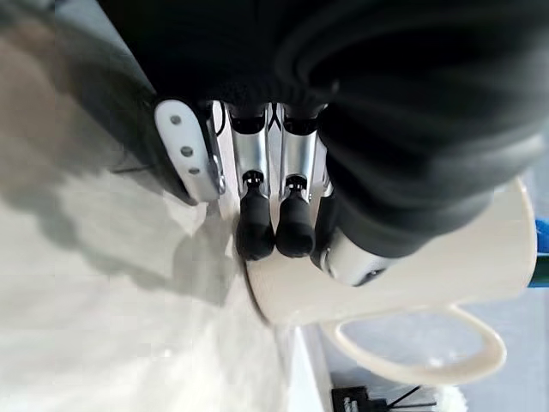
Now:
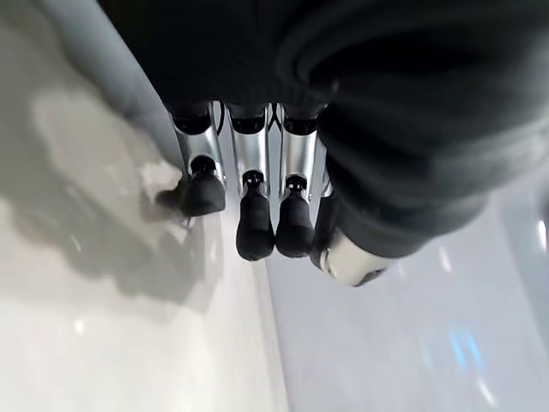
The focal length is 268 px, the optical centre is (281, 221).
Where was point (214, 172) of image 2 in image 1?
on the gripper
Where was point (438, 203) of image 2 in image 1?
on the gripper
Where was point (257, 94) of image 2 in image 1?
on the gripper
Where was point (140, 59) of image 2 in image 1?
on the gripper
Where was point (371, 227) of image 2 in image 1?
on the gripper
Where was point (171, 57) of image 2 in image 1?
on the gripper
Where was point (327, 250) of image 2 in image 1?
on the gripper
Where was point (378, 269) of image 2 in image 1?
on the gripper
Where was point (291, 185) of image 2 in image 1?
on the gripper
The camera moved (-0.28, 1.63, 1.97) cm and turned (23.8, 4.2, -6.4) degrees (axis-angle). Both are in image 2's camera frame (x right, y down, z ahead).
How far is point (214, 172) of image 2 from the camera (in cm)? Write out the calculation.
Match in image 1: it moves with the camera, so can't triangulate
Depth by eye ≈ 12.5 cm
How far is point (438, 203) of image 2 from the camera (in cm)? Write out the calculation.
Match in image 1: it moves with the camera, so can't triangulate
Depth by eye ≈ 6.2 cm
